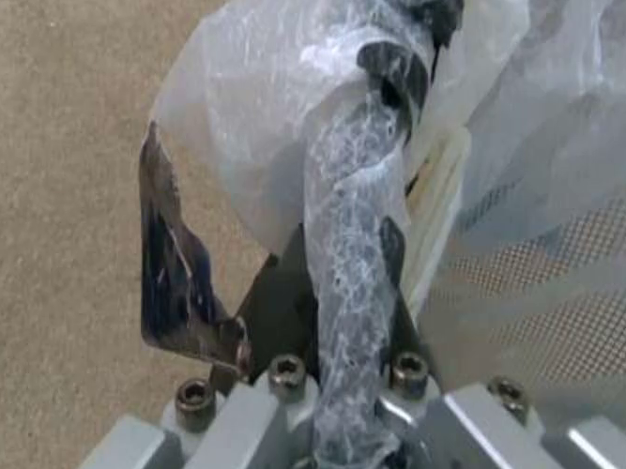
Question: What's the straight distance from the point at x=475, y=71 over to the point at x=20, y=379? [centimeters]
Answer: Close to 35.6 centimeters.

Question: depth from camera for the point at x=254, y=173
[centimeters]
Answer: It's 14.3 centimeters away.

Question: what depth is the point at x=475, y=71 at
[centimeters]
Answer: Maybe 15.3 centimeters.

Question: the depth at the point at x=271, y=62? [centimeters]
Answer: It's about 13.5 centimeters away.

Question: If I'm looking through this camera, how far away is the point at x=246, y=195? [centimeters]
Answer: It's 14.9 centimeters away.

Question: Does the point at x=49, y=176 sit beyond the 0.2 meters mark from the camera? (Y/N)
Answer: Y

